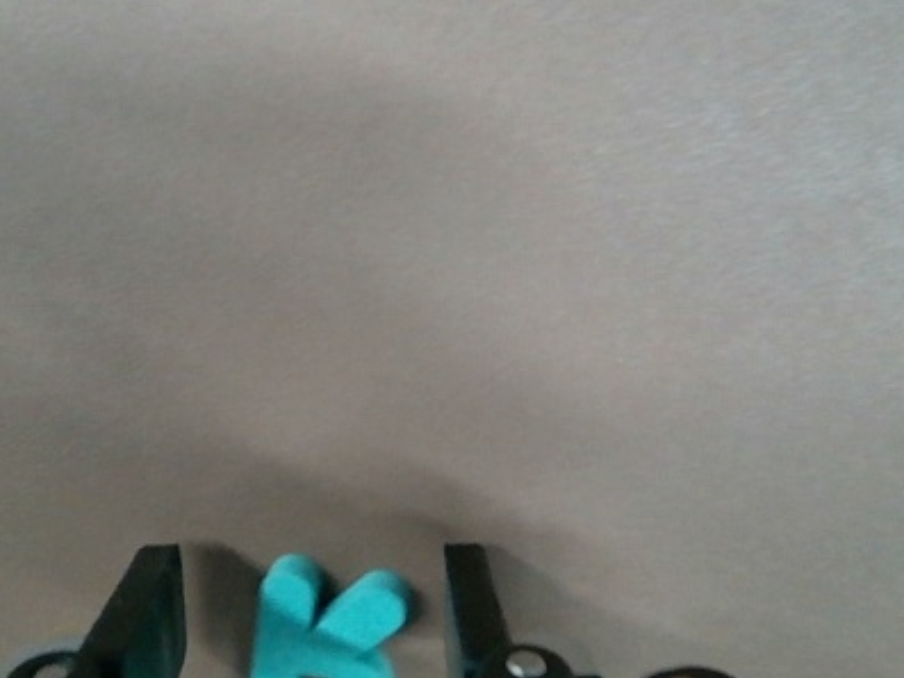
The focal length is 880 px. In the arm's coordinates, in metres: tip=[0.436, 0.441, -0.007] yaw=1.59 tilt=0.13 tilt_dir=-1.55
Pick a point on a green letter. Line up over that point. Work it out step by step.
Green letter: at (317, 667)
Spot straight below the gripper: (311, 585)
Offset right in the picture ≈ 0.002 m
Offset up in the picture ≈ -0.010 m
Picture right, in the arm's axes = (cos(yaw), sin(yaw)) = (cos(1.59), sin(1.59)) = (-0.019, 1.000)
Picture up, in the arm's axes = (-sin(yaw), cos(yaw)) = (-1.000, -0.019)
Move = offset right × picture right + offset up × picture up = 0.002 × (-0.019, 1.000) + (-0.010) × (-1.000, -0.019) = (0.010, 0.002) m
New position = tip + move = (0.436, 0.441) + (0.010, 0.002) = (0.446, 0.443) m
Distance to move = √(0.010² + 0.002²) = 0.010 m
Lined up before moving (within 0.02 m)? 0.010 < 0.02, so yes
